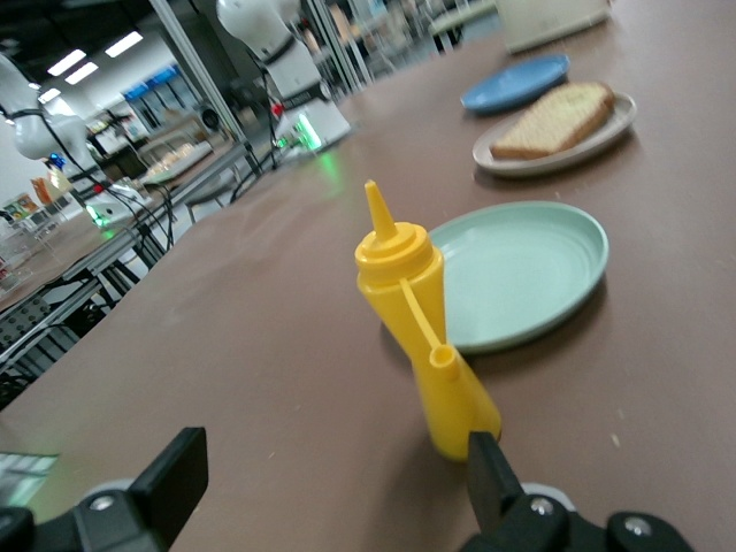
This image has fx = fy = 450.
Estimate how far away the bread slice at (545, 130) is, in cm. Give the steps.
Physical span ~ 14.9 cm
Opposite edges: (511, 158), (604, 85)
Apparent span = sqrt((604 - 511)**2 + (158 - 85)**2) = 118 px
Depth = focal length * physical span / apparent span = 450 * 14.9 / 118 = 56.8 cm
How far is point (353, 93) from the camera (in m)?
1.705
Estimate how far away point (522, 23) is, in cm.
105.6
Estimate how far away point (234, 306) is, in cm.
59.7
